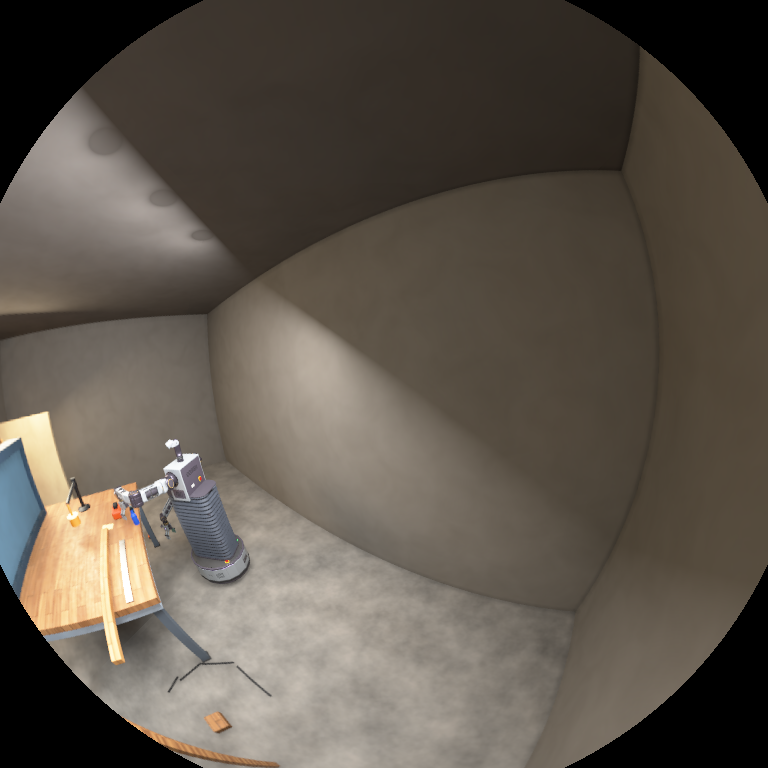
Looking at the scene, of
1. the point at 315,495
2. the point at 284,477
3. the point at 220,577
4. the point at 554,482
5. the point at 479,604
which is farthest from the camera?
the point at 284,477

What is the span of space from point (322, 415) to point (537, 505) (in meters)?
1.827

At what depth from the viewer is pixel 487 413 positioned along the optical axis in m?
1.364

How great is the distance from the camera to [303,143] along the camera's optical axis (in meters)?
0.757

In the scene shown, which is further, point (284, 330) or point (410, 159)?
point (284, 330)

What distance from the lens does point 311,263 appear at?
80.35 inches

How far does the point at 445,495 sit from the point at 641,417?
52.10 inches

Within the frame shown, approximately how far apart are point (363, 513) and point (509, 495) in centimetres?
133.0

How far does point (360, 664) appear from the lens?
95.6 centimetres

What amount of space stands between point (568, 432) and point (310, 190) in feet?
6.558

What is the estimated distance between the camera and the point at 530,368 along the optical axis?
118.7 centimetres

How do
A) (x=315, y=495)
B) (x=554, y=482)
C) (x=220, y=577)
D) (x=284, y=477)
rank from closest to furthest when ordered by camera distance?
(x=554, y=482), (x=220, y=577), (x=315, y=495), (x=284, y=477)

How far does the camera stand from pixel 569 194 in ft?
2.773

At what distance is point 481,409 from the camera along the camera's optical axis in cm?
138.3

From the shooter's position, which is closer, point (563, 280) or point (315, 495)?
point (563, 280)

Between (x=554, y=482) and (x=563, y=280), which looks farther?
(x=554, y=482)

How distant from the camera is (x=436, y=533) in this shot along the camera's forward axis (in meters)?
1.679

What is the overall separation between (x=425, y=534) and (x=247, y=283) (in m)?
3.401

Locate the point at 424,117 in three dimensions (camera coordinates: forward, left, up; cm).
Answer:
(64.0, -16.9, 111.5)

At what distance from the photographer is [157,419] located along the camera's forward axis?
330.4 cm

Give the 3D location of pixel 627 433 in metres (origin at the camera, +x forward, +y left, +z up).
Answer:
(0.883, -1.268, -0.258)

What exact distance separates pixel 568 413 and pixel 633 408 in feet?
1.270

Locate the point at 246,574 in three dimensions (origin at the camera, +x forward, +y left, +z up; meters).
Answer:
(1.731, 1.327, -1.839)
